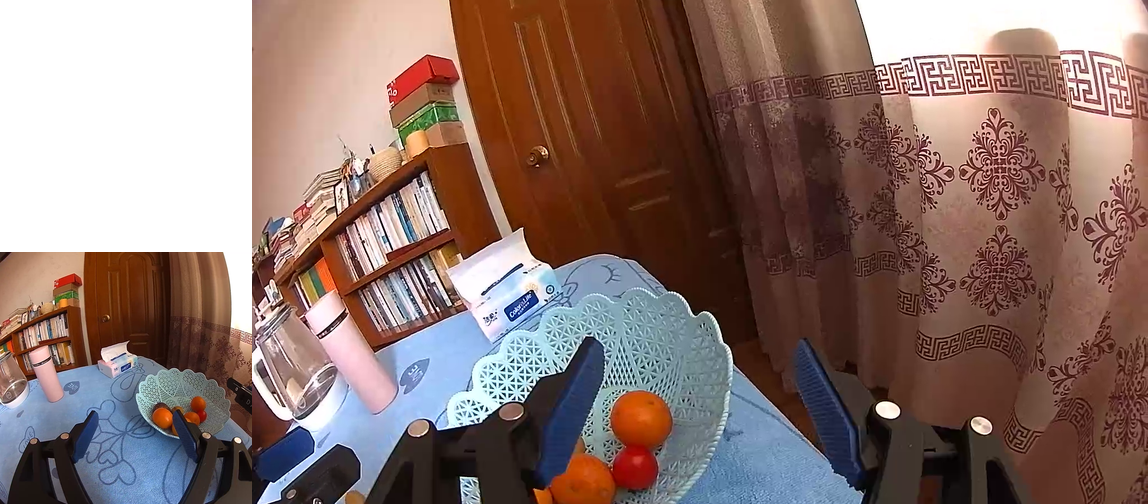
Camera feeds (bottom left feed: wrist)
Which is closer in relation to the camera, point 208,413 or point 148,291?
point 208,413

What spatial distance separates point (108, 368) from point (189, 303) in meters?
0.705

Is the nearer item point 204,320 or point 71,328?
point 204,320

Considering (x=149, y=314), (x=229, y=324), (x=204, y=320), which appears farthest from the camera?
(x=149, y=314)

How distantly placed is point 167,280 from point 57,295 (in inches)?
40.84

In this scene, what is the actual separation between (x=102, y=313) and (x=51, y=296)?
0.608m

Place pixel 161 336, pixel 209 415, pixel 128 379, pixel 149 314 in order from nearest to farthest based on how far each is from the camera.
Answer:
pixel 209 415 < pixel 128 379 < pixel 149 314 < pixel 161 336

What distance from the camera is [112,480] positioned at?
0.453 feet

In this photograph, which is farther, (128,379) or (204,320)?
(204,320)

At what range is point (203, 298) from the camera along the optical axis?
0.535 metres

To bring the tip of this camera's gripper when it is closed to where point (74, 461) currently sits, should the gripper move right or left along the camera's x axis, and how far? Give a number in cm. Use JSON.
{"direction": "left", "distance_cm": 4.5}

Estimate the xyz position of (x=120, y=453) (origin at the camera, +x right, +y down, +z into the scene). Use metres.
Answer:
(-0.012, 0.136, 0.184)

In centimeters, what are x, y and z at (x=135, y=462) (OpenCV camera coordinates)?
(1.3, 14.5, 16.6)

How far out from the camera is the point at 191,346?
715mm

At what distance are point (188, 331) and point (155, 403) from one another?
2.209 ft

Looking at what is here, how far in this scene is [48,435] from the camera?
211mm

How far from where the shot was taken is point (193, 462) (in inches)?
5.66

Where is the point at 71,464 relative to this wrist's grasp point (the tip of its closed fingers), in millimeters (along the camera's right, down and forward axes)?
(-42, 11, -81)

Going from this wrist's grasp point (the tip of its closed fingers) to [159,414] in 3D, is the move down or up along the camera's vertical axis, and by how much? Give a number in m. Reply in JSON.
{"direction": "down", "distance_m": 0.029}

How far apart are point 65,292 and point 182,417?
119.5cm

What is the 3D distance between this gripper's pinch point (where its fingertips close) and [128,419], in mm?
138

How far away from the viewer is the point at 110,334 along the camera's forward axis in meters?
1.105

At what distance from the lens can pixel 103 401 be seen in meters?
0.309

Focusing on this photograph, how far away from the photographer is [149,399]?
280 millimetres

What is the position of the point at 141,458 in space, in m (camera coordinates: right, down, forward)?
(0.024, 0.140, 0.173)

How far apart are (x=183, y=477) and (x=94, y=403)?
26.4 centimetres

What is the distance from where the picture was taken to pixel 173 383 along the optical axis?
1.036 ft
